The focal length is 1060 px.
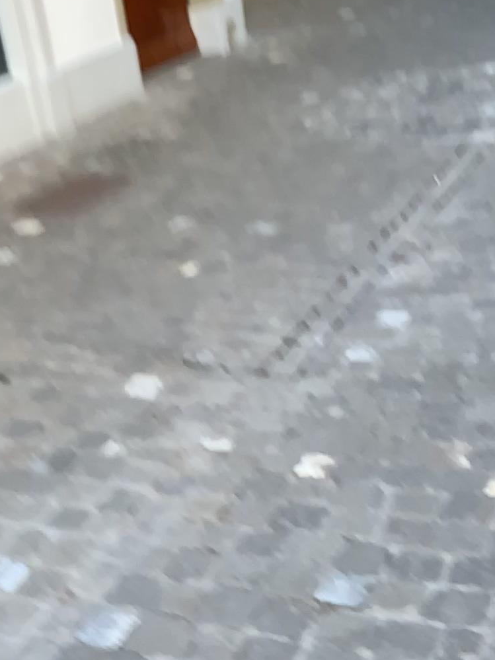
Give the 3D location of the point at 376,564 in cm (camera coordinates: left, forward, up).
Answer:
(-24, 199, -44)

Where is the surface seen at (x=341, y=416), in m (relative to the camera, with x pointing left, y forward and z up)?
(-0.22, 2.54, -0.20)

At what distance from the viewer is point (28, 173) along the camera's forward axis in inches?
190

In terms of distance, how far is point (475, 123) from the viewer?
4634mm

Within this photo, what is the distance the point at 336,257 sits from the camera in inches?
137

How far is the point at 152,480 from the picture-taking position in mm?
2389

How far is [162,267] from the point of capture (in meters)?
3.57

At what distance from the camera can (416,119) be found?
15.9ft

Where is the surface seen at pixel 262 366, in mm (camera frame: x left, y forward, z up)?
(-38, 2841, -98)

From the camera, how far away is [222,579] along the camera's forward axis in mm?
2023

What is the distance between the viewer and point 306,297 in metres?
3.22

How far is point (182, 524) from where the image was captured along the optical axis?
7.26 feet

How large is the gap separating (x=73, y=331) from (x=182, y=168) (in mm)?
1590
